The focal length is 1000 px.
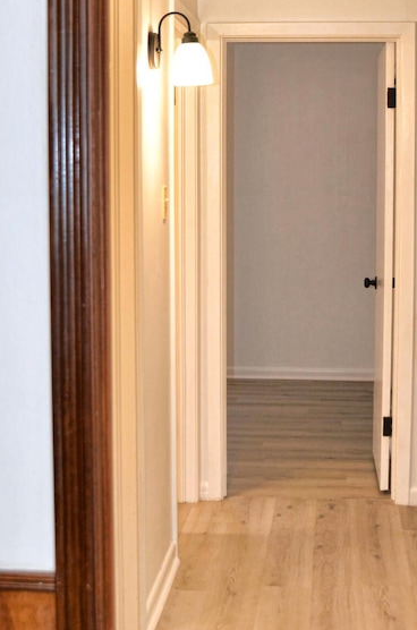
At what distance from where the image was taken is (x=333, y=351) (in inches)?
285

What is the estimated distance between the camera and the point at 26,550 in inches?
71.5

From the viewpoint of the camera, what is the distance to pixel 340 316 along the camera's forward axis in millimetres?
7215

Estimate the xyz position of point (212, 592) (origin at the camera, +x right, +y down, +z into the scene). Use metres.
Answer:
(0.02, 1.01, 3.67)

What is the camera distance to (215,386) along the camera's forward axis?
4.64 metres

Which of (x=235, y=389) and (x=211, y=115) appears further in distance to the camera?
(x=235, y=389)

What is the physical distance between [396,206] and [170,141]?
4.07 feet

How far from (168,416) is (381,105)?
187cm

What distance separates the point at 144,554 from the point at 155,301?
84 cm

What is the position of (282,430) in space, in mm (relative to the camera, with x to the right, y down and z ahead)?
(433, 670, 5839)

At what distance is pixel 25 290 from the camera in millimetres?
1761

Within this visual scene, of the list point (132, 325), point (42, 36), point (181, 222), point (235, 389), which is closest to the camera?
point (42, 36)

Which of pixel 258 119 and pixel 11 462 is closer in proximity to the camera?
pixel 11 462

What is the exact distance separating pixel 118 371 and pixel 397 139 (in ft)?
6.53

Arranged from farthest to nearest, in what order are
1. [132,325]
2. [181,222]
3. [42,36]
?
1. [181,222]
2. [132,325]
3. [42,36]

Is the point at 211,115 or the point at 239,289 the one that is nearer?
the point at 211,115

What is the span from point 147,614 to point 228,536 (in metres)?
0.89

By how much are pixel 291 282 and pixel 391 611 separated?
3949mm

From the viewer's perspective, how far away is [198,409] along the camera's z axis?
4587 millimetres

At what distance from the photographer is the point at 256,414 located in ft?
20.4

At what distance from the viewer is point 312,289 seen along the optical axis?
7.20 meters

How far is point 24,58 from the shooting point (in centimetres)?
171

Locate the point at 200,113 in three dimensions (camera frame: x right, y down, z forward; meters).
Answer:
(-0.04, -0.91, 4.50)
